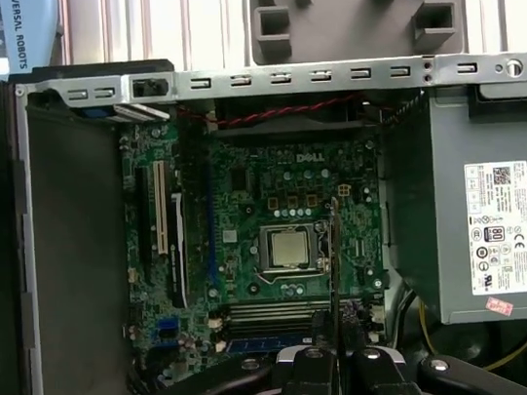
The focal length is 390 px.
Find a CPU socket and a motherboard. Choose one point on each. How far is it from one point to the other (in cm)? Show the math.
CPU socket: at (288, 246), depth: about 36.3 cm
Motherboard: at (228, 219), depth: about 36.9 cm
Difference across the image: about 6.3 cm
Depth difference = 36.9 - 36.3 = 0.6 cm
Straight-line distance = sqrt(difference across the image^2 + depth difference^2) = sqrt(6.3^2 + 0.6^2) = 6.3 cm
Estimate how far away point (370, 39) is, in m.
0.379
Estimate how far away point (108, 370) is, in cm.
32.3
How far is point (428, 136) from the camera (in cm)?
23.3
